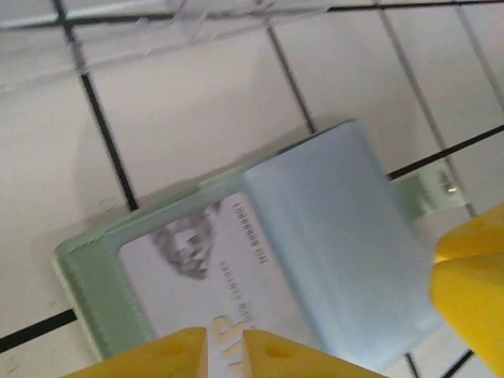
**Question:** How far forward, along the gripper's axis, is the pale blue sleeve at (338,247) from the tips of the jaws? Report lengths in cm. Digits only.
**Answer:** 8.1

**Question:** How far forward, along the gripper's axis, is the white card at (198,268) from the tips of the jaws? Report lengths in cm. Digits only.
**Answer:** 5.3

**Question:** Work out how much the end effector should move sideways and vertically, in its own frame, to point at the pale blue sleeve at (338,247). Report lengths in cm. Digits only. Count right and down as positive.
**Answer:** [4.8, 2.6]

